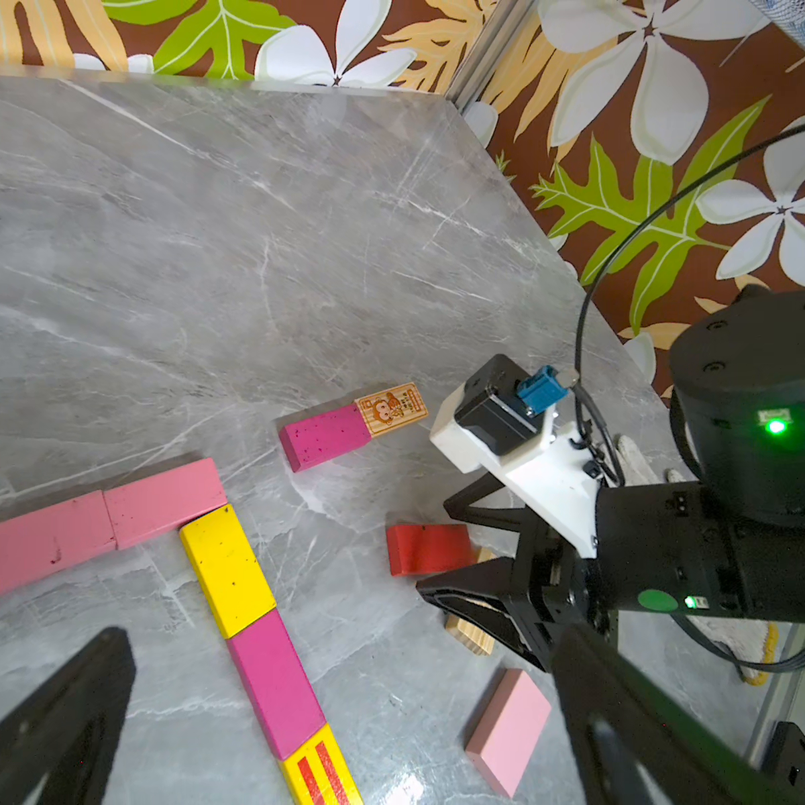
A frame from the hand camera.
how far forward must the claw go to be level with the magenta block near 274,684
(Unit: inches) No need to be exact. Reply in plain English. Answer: Along where the gripper points, the separation between its tips and the magenta block near 274,684 is 3 inches.
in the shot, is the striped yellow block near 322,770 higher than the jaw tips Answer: No.
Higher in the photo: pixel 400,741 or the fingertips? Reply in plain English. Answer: In the photo, the fingertips appear higher than pixel 400,741.
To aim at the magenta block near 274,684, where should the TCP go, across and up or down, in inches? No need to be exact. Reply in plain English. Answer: Pointing the fingers straight at the magenta block near 274,684 calls for a shift of 1 inch left and 6 inches down.
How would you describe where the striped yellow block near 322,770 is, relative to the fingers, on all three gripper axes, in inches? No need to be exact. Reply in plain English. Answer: The move that takes the tool tip to the striped yellow block near 322,770, in its own frame, is 0 inches left, 7 inches down and 2 inches forward.
